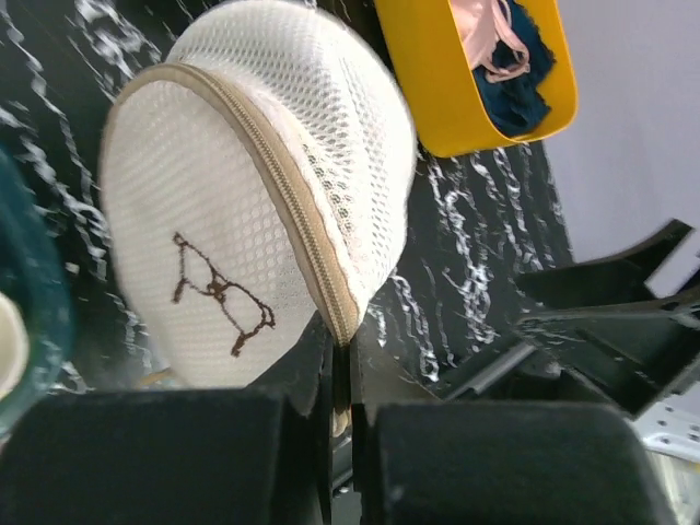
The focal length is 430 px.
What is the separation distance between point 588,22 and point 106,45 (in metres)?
0.660

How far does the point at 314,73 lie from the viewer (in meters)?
0.143

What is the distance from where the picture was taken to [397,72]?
519 millimetres

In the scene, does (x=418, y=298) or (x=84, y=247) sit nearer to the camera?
(x=84, y=247)

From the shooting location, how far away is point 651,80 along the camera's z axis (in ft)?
1.992

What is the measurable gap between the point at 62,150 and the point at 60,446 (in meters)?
0.384

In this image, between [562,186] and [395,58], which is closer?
[395,58]

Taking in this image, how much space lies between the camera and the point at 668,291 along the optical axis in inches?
11.96

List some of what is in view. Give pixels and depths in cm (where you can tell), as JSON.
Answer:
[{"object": "small dark drawing", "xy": [220, 293]}, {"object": "beige zipper", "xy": [279, 191], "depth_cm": 11.9}]

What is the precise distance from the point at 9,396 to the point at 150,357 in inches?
14.16

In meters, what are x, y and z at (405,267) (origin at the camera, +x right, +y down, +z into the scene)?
(0.065, 0.001, 0.522)

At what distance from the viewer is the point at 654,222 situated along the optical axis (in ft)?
2.183

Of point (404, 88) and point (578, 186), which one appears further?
point (578, 186)

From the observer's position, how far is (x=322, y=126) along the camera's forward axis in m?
0.140

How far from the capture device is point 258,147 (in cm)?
12.1

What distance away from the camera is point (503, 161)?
646mm

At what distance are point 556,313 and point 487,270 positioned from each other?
0.362 metres

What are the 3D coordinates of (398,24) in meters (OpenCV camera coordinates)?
(0.054, -0.278, 0.487)
